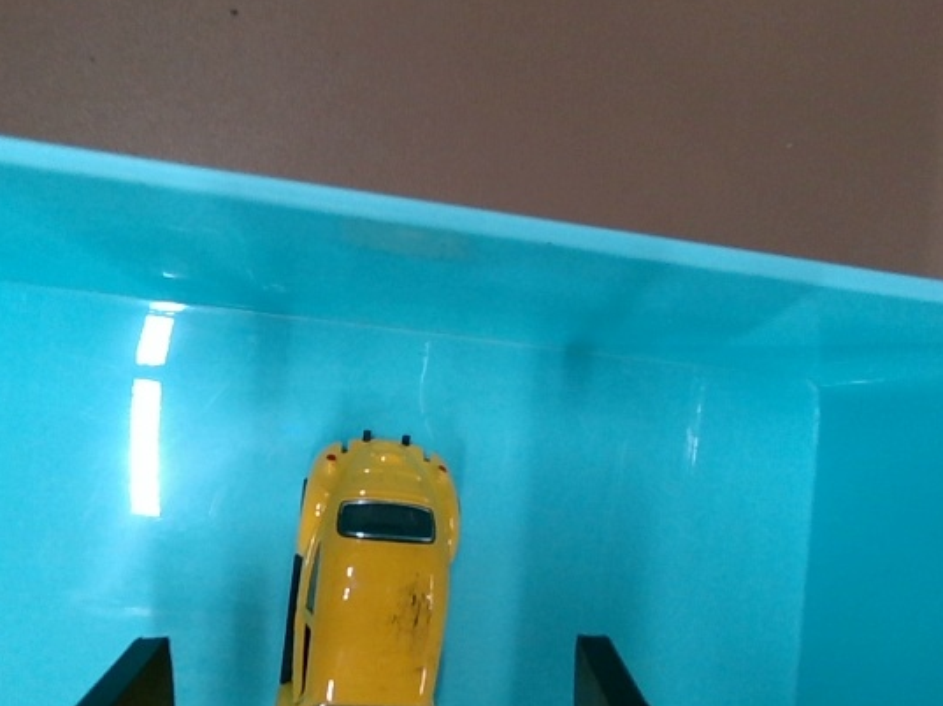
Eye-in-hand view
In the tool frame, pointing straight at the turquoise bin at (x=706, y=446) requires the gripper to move up.
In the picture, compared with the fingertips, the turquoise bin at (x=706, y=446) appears higher.
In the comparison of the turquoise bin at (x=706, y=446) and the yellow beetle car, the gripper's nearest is the yellow beetle car.
